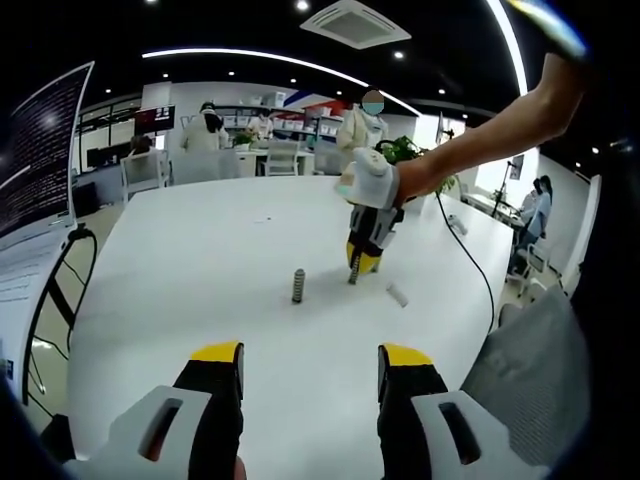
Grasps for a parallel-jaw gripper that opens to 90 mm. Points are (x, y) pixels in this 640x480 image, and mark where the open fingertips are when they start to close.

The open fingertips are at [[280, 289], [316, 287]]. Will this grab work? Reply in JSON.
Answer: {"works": true}

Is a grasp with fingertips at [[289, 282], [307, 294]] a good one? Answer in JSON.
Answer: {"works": true}

